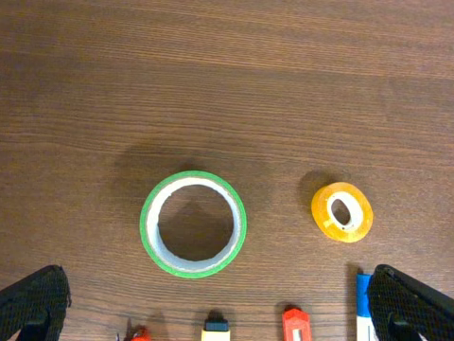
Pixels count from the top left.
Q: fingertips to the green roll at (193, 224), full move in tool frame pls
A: 0.028m left, then 0.111m down, then 0.182m forward.
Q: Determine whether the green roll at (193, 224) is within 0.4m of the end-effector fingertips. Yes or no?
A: Yes.
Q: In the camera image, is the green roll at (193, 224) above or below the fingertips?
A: Above.
